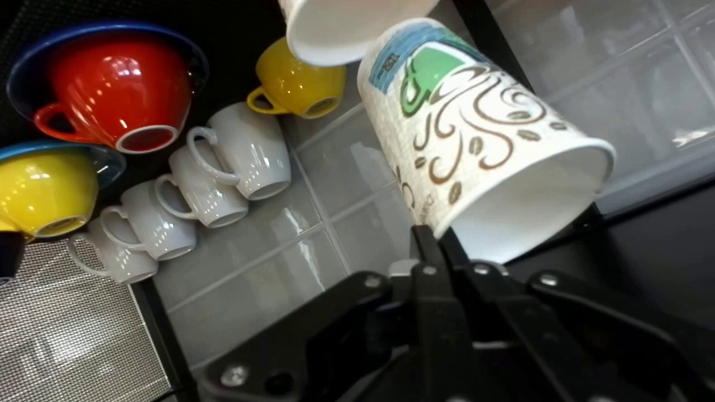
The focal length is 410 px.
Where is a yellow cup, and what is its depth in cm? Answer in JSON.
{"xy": [301, 88], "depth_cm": 39.8}
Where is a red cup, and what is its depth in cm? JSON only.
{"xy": [118, 73], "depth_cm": 28.0}
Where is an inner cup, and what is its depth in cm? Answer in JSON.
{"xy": [145, 140], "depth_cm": 30.6}
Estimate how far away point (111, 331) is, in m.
0.63
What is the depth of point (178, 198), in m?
0.55
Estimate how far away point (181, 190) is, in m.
0.52
